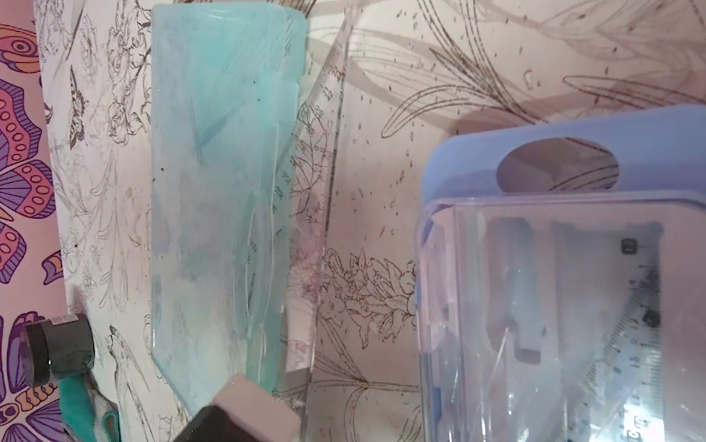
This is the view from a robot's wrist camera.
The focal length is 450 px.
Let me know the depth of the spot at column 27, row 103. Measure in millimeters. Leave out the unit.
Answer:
694
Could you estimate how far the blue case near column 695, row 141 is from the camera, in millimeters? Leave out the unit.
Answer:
107
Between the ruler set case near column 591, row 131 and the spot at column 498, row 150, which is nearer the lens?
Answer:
ruler set case near column 591, row 131
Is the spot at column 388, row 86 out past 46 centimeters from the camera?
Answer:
no
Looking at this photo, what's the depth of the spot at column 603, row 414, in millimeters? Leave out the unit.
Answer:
129
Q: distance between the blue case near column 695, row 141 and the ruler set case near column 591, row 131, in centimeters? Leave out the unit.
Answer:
2.6
